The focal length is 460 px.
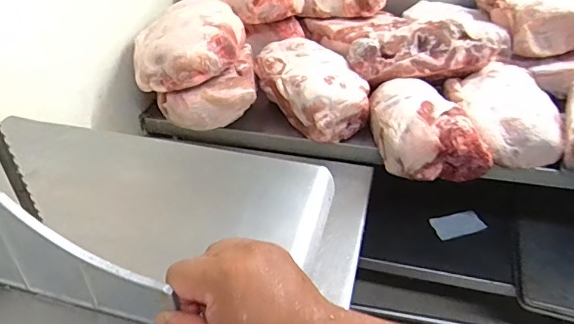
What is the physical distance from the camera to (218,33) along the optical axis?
1.019m

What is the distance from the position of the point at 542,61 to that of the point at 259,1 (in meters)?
0.773

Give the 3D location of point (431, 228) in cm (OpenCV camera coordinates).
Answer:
(46.8, 21.5, 149.5)

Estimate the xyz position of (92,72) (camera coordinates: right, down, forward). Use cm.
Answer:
(-44.0, -20.1, 104.3)

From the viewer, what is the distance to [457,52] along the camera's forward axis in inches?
44.10

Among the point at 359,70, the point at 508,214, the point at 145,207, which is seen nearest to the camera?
the point at 145,207

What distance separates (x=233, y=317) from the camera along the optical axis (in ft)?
0.932

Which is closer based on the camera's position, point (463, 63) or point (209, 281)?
point (209, 281)

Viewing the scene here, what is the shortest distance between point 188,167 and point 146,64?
568mm

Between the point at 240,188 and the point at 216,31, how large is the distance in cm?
64.8

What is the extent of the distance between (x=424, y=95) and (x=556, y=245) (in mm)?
723

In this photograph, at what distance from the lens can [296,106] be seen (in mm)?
1077

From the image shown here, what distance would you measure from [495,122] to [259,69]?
0.567 m

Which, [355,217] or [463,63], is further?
[463,63]

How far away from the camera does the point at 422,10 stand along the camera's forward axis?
1433 mm

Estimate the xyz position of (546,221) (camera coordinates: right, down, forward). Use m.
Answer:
(0.780, 0.179, 1.390)

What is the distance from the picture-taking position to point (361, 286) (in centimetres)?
184.9

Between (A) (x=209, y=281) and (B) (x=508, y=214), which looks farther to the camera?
(B) (x=508, y=214)

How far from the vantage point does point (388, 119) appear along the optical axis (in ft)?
3.234

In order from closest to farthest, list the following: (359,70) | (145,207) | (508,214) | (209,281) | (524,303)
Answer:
(209,281)
(145,207)
(359,70)
(524,303)
(508,214)

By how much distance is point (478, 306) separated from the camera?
67.01 inches

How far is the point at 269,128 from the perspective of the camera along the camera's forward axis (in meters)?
1.262

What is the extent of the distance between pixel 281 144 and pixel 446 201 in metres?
0.732
